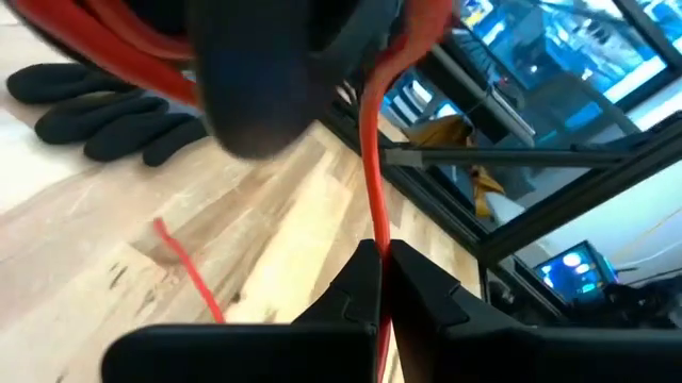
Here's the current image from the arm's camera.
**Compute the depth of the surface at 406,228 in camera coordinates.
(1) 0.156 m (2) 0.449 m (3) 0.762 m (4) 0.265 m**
(2) 0.449 m

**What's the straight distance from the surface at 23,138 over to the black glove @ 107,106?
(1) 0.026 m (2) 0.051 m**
(2) 0.051 m

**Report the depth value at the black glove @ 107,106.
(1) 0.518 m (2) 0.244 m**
(2) 0.244 m

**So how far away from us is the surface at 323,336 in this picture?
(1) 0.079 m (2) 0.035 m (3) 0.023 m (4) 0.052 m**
(2) 0.035 m

